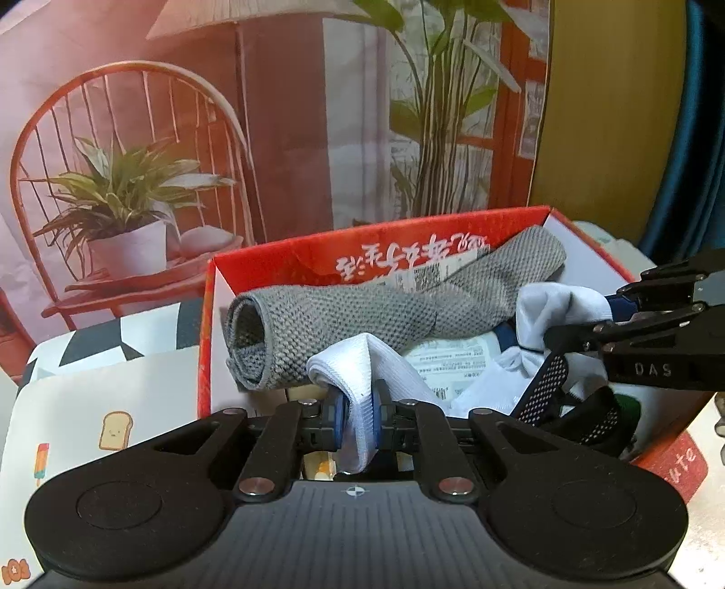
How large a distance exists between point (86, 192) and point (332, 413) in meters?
0.494

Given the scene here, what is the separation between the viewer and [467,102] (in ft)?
1.421

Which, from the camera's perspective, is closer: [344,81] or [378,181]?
[344,81]

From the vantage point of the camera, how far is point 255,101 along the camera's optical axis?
0.367 meters

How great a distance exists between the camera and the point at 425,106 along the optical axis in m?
0.428

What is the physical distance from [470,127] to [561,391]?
0.446m

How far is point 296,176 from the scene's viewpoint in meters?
0.457

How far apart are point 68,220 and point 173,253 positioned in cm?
19.1

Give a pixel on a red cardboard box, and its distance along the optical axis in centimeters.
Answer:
[280, 258], 23.7 centimeters

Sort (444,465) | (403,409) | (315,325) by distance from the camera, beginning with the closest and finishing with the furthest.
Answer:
(444,465) → (403,409) → (315,325)

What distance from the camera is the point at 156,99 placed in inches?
12.46

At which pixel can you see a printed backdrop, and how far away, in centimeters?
(181, 136), 36.4 centimeters

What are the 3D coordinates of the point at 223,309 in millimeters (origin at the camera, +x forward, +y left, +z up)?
(210, 85, -3)

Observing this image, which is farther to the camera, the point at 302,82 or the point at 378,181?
the point at 378,181

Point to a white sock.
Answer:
(389, 367)

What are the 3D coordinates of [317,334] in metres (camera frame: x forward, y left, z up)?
(0.195, 0.021, -0.017)

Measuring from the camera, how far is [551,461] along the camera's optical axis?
0.200 feet

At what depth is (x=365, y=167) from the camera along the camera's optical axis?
0.476m

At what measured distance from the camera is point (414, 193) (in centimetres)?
52.3

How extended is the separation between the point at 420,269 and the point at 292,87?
0.980ft

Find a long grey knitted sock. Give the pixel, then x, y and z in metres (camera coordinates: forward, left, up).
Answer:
[362, 308], at (0.222, -0.005, -0.002)
